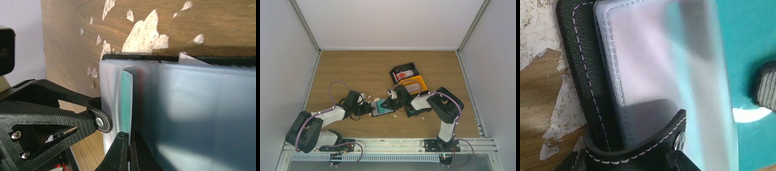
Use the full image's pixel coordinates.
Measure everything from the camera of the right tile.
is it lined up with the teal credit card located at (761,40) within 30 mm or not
No
